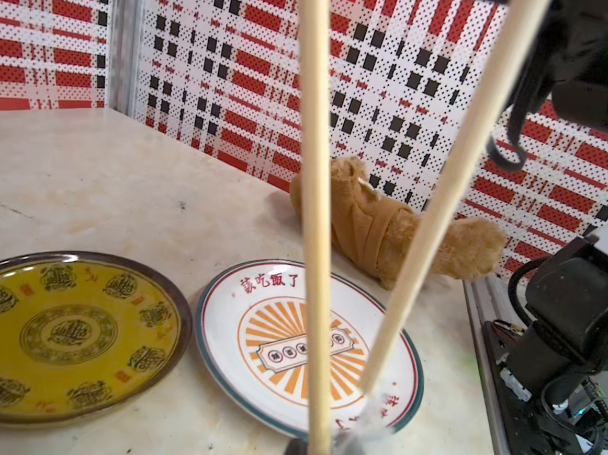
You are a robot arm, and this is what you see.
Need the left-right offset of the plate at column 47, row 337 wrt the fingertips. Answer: Left 7.1 in.
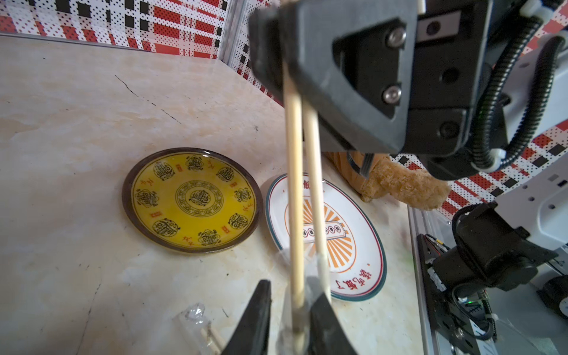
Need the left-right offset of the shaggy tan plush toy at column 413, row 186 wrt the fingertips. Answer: Right 8.9 in.
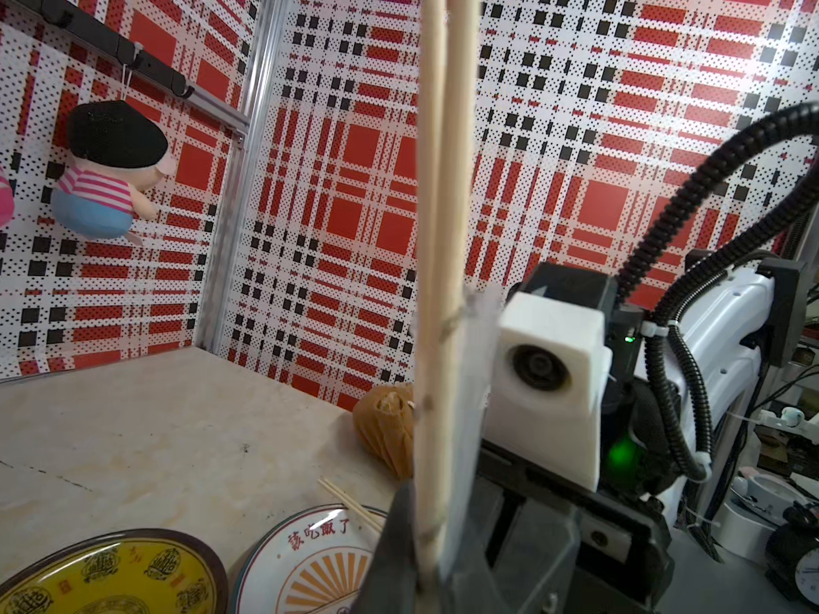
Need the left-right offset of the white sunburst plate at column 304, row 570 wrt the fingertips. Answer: Left 4.4 in.
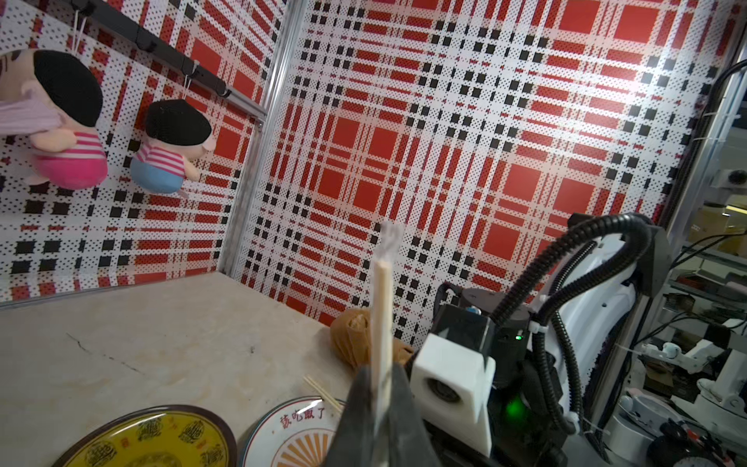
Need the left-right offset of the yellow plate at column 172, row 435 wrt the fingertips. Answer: Left 9.2 in.
